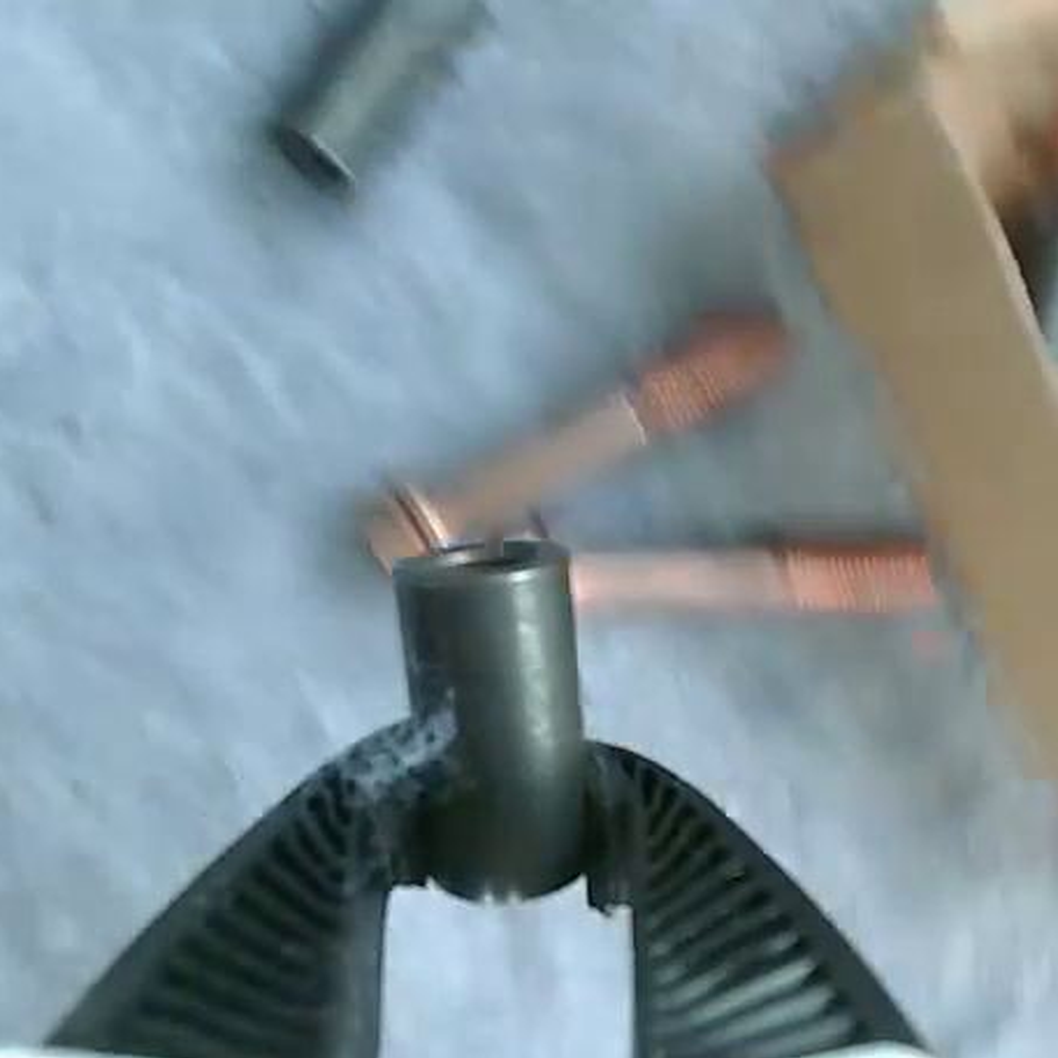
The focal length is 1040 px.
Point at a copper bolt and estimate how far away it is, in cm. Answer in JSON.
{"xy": [734, 353], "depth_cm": 16.8}
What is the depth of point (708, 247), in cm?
17.3
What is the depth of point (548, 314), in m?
0.169
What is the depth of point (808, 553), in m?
0.172
